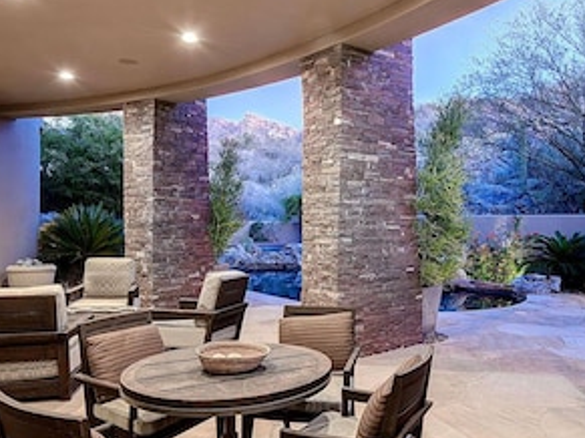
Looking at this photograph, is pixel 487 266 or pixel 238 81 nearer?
pixel 238 81

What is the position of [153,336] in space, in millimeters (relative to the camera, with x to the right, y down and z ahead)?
(-740, 656, 3089)

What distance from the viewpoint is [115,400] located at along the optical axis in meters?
2.86

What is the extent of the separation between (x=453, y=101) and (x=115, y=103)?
490 centimetres

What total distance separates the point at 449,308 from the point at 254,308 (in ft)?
11.5

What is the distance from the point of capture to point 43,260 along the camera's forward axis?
992 centimetres

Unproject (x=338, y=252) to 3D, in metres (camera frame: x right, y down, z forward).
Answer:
(0.46, 0.32, 5.04)

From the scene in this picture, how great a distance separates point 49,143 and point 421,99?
49.9ft

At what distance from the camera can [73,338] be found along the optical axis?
4.60m

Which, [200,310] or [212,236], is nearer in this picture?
[200,310]

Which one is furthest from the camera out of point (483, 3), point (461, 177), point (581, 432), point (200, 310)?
point (461, 177)

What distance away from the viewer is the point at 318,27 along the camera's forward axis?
5113 mm

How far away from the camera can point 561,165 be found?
14.3 metres

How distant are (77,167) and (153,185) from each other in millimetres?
6860

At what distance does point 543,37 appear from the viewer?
1464cm

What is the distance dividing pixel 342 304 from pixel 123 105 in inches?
194

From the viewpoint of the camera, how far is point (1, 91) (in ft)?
27.0

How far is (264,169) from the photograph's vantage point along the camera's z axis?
23.4 m

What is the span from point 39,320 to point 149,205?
3754 millimetres

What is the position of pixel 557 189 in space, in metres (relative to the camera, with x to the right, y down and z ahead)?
(7.50, -0.80, 14.58)

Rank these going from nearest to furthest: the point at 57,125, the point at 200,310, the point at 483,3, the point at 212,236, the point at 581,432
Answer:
1. the point at 581,432
2. the point at 483,3
3. the point at 200,310
4. the point at 212,236
5. the point at 57,125

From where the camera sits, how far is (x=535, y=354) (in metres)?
5.05

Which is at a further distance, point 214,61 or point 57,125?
point 57,125
